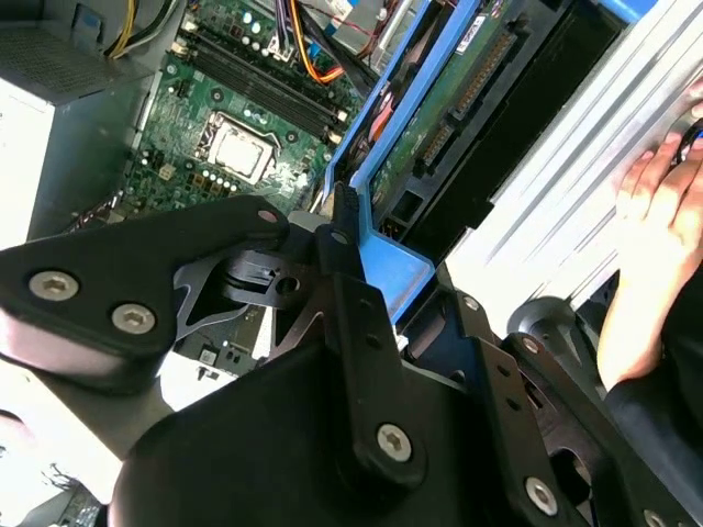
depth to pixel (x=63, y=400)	63 millimeters.
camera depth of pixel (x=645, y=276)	452 millimeters.
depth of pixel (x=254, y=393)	70 millimeters.
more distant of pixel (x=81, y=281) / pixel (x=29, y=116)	Pixel (x=29, y=116).
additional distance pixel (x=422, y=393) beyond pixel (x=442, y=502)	20 millimeters.
